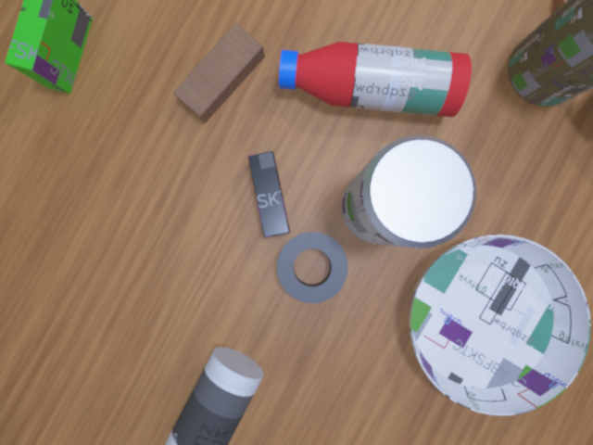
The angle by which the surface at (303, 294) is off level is 0 degrees.
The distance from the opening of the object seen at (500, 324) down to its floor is 30 mm.
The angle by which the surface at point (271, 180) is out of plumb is 90 degrees.
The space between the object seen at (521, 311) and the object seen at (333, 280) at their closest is 55 mm.
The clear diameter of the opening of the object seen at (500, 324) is 139 mm.
